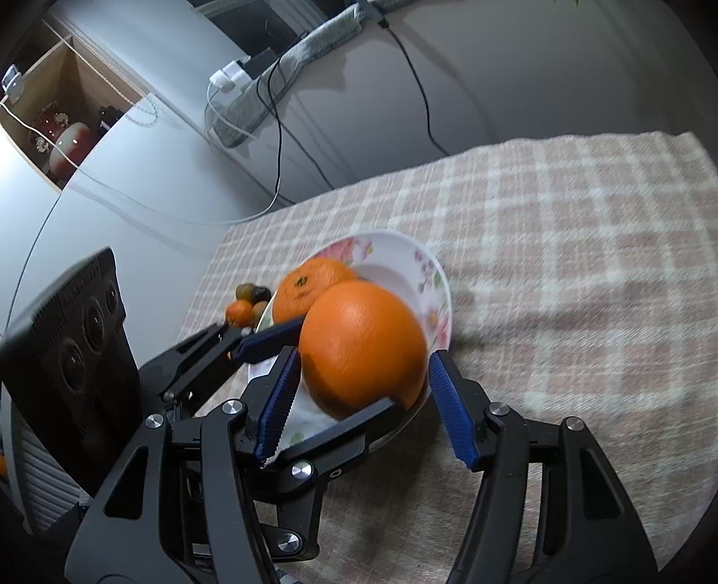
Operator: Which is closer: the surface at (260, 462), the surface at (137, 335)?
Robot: the surface at (260, 462)
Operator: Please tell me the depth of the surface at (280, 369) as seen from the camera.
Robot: 9.8cm
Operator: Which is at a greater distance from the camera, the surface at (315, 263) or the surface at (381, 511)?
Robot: the surface at (315, 263)
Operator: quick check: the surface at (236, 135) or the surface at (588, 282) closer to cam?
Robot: the surface at (588, 282)
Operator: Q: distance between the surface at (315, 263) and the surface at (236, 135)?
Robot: 47.4cm
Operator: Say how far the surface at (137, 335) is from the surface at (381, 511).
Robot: 54.1cm
